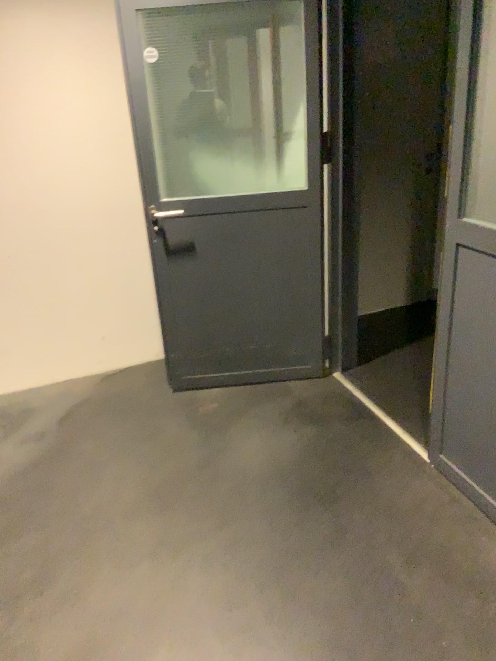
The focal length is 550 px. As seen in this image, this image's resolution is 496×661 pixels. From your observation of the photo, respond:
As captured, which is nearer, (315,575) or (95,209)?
(315,575)

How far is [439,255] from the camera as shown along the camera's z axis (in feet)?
6.51

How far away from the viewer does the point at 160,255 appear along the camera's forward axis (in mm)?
2736

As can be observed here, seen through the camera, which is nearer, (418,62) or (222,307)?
(222,307)

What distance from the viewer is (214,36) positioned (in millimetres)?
2396

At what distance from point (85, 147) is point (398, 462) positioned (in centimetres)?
220

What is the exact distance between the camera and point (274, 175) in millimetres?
2648

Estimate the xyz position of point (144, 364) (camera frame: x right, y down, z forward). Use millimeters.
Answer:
(-638, 255, 3447)

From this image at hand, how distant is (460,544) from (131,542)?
1.17 metres

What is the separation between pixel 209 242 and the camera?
8.97 feet

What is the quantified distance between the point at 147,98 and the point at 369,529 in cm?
203

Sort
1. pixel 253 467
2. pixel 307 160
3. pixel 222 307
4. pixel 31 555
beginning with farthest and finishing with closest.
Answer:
1. pixel 222 307
2. pixel 307 160
3. pixel 253 467
4. pixel 31 555

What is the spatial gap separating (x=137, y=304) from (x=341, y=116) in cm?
157

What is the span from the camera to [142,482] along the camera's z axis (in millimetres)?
2359

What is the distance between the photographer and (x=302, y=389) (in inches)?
118

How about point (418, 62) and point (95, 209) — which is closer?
point (95, 209)

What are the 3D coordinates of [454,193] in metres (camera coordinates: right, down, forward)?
(0.69, -0.43, 1.83)

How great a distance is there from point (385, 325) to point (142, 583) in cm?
239

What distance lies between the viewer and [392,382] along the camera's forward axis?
2.99m

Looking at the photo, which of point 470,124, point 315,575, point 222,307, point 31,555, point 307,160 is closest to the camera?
point 470,124

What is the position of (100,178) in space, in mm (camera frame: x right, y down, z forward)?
(-790, -785, 2982)

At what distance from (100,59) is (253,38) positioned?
2.78 feet

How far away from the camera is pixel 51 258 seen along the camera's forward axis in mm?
3031
